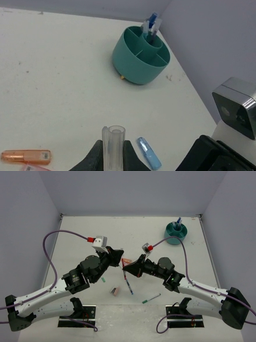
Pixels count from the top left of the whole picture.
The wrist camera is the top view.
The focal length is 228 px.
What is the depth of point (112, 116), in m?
0.559
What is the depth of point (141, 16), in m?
0.881
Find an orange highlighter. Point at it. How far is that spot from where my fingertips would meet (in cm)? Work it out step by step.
Where the fingertips would meet: at (112, 157), depth ~ 14.8 cm
Orange highlighter: at (25, 157), depth ~ 40.7 cm
Ahead = object depth - fingertip depth = 40.7 - 14.8 = 25.9 cm
Right of the fingertips ~ -17.0 cm
Down from the fingertips ~ 4.3 cm
Total distance = sqrt(ahead**2 + right**2 + down**2) = sqrt(25.9**2 + (-17.0)**2 + 4.3**2) = 31.3 cm
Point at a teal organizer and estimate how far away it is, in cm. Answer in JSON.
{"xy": [141, 57], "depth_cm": 60.3}
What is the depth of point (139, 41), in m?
0.590
